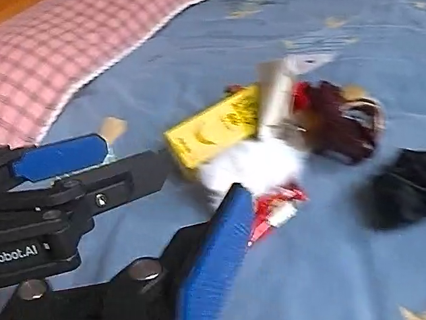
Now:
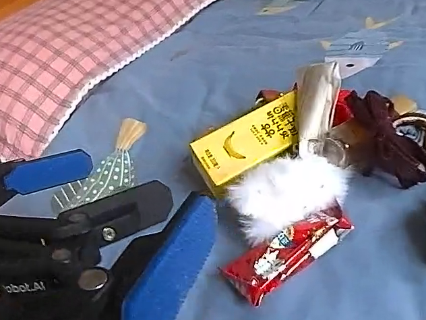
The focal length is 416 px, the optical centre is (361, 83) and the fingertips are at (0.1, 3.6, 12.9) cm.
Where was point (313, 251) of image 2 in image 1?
[273, 221]
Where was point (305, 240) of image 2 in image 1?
[266, 211]
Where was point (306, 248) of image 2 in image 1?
[267, 218]
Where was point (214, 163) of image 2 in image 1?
[186, 148]
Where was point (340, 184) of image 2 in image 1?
[296, 163]
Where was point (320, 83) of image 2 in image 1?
[278, 76]
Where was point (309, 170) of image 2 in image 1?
[269, 151]
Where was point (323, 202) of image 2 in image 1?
[282, 178]
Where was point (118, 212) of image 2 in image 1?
[112, 181]
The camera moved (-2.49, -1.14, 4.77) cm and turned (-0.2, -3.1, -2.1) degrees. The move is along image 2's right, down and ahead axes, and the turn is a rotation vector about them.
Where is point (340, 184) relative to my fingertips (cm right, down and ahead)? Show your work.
Same point in image 1: (296, 163)
Lens distortion: small
With the camera's turn undone = (296, 163) rotated by (0.2, 3.1, 2.1) degrees = (316, 159)
Disparity in y = 159 - 184 = -25 px
Pixels from centre = 159 - 83 = 76 px
Depth = (focal length × move down - pixels from centre × move ahead) / disparity = (416 × (-1.14) - 76 × 4.77) / (-25) = (-474.24 - 362.52) / (-25) = -836.76 / (-25) = 33.5 cm
Right of the camera ≈ -1.8 cm
Down from the camera ≈ 8.4 cm
Offset = (right, down, depth) - fingertips = (-1.8, 8.4, 33.5) - (0.1, 3.6, 12.9) = (-1.9, 4.8, 20.6) cm
Would closing now pinch that exact spot? no
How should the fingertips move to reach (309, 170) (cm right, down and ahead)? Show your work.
Same point in image 1: (269, 151)
Lens distortion: small
With the camera's turn undone = (269, 151) rotated by (0.2, 3.1, 2.1) degrees = (290, 146)
Disparity in y = 146 - 170 = -24 px
Pixels from centre = 146 - 83 = 63 px
Depth = (focal length × move down - pixels from centre × move ahead) / disparity = (416 × (-1.14) - 63 × 4.77) / (-24) = (-474.24 - 300.51) / (-24) = -774.75 / (-24) = 32.3 cm
Right of the camera ≈ -4.2 cm
Down from the camera ≈ 6.9 cm
Offset = (right, down, depth) - fingertips = (-4.2, 6.9, 32.3) - (0.1, 3.6, 12.9) = (-4.3, 3.3, 19.4) cm
Would closing now pinch that exact spot? no
